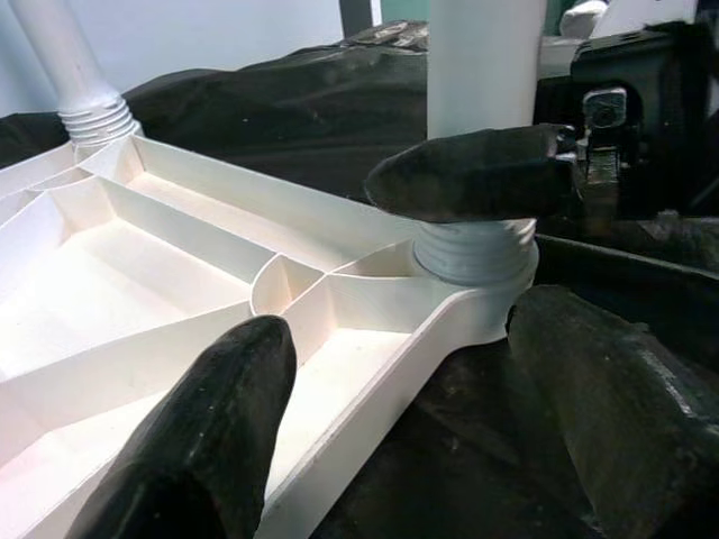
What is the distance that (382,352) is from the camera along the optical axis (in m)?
0.19

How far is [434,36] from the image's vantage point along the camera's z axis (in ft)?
0.44

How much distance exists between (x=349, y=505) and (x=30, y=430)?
123 millimetres

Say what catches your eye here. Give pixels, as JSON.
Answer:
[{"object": "socket threads", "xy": [471, 247]}]

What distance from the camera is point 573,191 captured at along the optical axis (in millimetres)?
127

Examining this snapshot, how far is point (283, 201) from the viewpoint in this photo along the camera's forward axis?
257mm

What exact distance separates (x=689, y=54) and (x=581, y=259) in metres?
0.11

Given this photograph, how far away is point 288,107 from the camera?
43.0 centimetres

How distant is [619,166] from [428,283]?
76 millimetres

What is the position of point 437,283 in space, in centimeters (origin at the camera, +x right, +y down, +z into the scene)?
(2.8, 0.6, 17.7)

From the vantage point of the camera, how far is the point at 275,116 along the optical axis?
0.42 metres

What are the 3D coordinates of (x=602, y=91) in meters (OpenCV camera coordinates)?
(0.068, -0.050, 0.130)

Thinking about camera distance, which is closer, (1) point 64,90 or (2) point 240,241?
(2) point 240,241

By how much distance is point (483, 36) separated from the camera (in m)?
0.12

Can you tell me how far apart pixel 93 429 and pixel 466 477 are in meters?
0.14

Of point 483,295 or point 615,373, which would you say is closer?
point 615,373

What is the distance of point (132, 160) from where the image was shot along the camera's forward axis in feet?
1.11

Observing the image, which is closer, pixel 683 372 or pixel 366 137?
pixel 683 372
